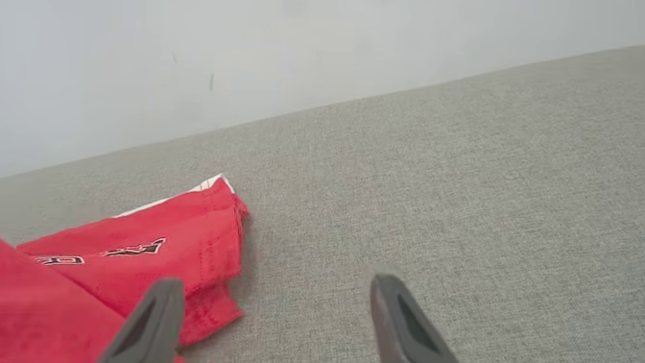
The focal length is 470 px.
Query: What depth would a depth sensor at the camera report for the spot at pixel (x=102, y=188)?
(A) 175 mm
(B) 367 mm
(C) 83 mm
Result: (B) 367 mm
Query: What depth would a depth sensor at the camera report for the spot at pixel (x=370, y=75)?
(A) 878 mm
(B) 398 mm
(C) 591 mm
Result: (C) 591 mm
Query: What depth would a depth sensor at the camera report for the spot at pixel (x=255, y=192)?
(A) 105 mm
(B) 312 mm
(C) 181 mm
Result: (B) 312 mm
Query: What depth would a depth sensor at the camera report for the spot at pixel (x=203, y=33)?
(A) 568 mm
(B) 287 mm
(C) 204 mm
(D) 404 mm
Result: (A) 568 mm
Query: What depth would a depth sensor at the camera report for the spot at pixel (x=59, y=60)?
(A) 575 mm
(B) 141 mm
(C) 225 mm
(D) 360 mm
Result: (A) 575 mm
